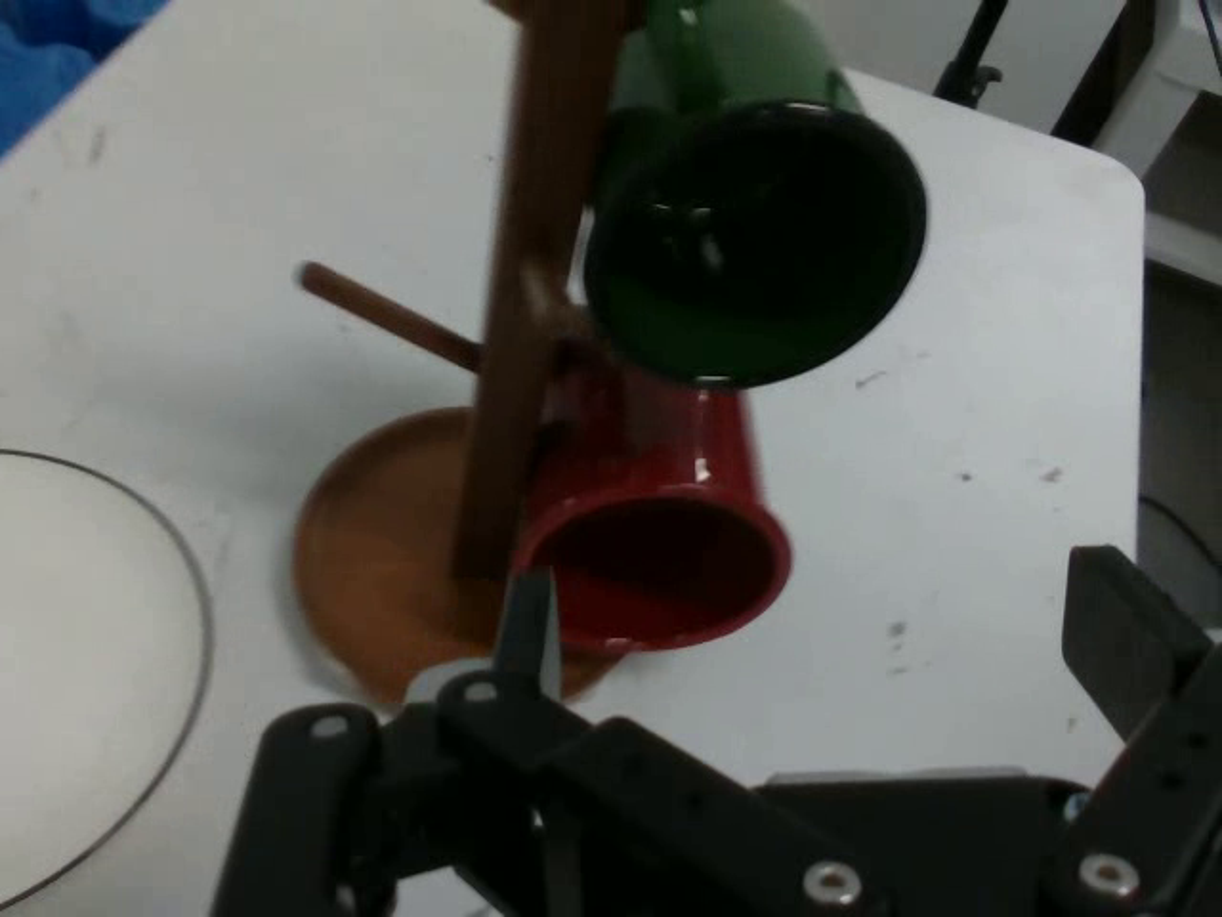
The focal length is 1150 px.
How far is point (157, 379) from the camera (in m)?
0.510
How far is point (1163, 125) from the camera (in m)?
1.088
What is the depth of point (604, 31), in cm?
26.9
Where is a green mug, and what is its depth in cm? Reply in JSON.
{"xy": [757, 237], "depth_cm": 35.2}
